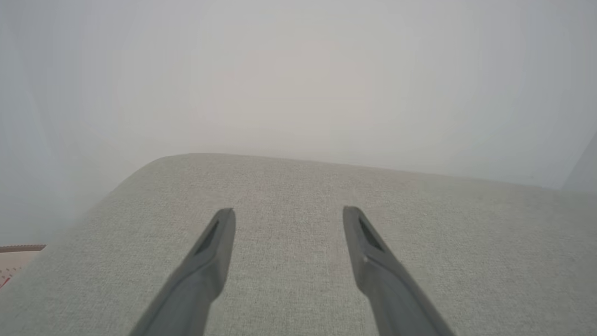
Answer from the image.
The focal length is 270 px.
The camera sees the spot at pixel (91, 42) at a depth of 0.552 m.
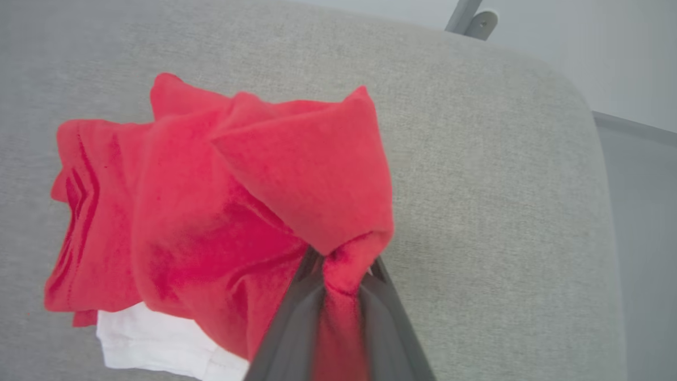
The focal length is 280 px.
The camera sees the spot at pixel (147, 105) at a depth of 0.214 m.
